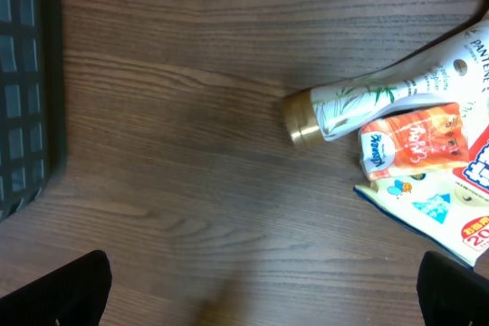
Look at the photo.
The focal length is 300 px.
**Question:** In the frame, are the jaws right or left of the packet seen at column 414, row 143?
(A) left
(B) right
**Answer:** A

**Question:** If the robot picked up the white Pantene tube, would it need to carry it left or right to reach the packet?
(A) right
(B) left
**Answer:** B

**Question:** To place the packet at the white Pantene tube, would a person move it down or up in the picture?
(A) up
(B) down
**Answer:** A

